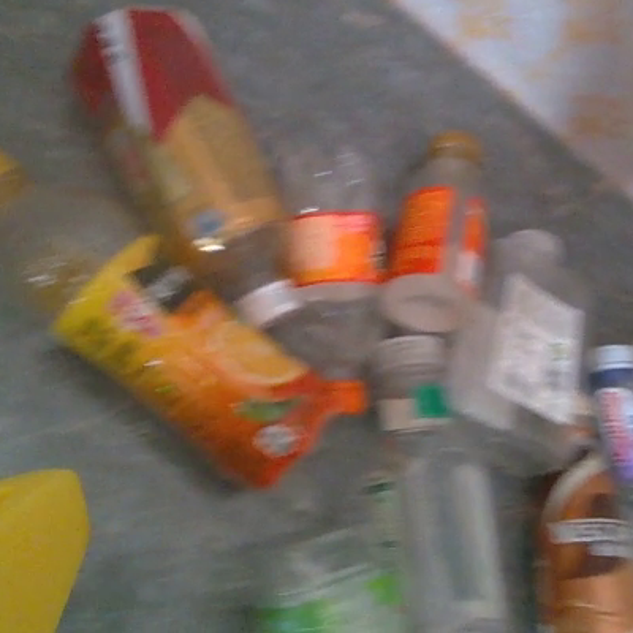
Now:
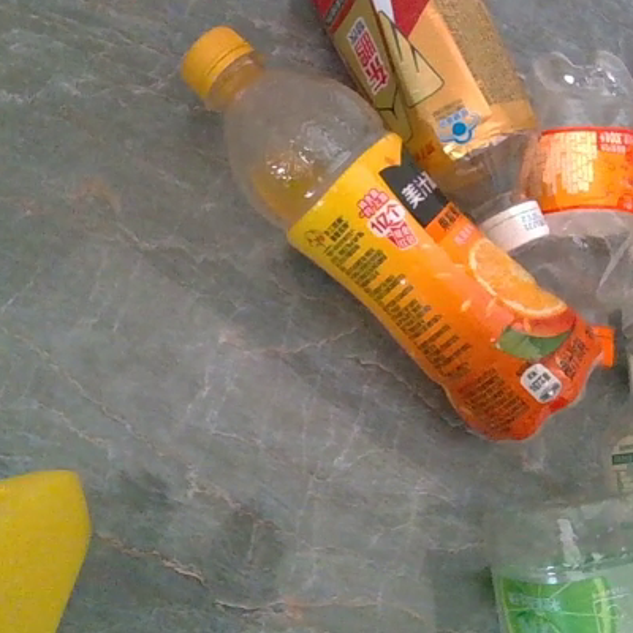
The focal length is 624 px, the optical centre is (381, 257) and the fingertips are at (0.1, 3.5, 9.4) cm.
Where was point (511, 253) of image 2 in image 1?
[263, 327]
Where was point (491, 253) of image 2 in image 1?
[235, 334]
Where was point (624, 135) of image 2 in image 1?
[360, 216]
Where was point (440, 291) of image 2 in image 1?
[187, 372]
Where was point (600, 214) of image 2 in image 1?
[341, 285]
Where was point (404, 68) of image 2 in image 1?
[159, 174]
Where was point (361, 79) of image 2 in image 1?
[127, 180]
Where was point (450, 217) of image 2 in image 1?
[197, 306]
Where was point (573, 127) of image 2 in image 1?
[316, 213]
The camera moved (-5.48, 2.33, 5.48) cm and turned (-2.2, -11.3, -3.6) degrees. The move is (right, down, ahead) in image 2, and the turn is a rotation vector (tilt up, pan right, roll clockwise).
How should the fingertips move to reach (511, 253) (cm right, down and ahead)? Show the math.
Same point in image 1: (263, 327)
Lens distortion: small
Without the rotation = (263, 327) rotated by (2.2, 11.3, 3.6) degrees = (384, 298)
Disparity in x = 384 - 511 = -127 px
Pixels from centre = 384 - 381 = 3 px
Depth = (focal length * move right - pixels from centre * move ahead) / disparity = (624 * (-5.48) - 3 * 5.48) / (-127) = (-3419.52 - 16.44) / (-127) = -3435.96 / (-127) = 27.1 cm
Right of the camera = (x - centre x) * depth / focal length = (511 - 381) * 27.1 / 624 = 5.6 cm
Down from the camera = (y - centre y) * depth / focal length = (253 - 257) * 27.1 / 624 = -0.2 cm
From the fingertips = (right, down, depth) - fingertips = (5.6, -0.2, 27.1) - (0.1, 3.5, 9.4) = (5.5, -3.7, 17.7) cm
Between the fingers? no
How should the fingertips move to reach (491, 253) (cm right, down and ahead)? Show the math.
Same point in image 1: (235, 334)
Lens distortion: small
Without the rotation = (235, 334) rotated by (2.2, 11.3, 3.6) degrees = (357, 303)
Disparity in x = 357 - 491 = -134 px
Pixels from centre = 357 - 381 = -24 px
Depth = (focal length * move right - pixels from centre * move ahead) / disparity = (624 * (-5.48) - (-24) * 5.48) / (-134) = (-3419.52 - (-131.52)) / (-134) = -3288 / (-134) = 24.5 cm
Right of the camera = (x - centre x) * depth / focal length = (491 - 381) * 24.5 / 624 = 4.3 cm
Down from the camera = (y - centre y) * depth / focal length = (253 - 257) * 24.5 / 624 = -0.2 cm
From the fingertips = (right, down, depth) - fingertips = (4.3, -0.2, 24.5) - (0.1, 3.5, 9.4) = (4.2, -3.7, 15.1) cm
Between the fingers? no
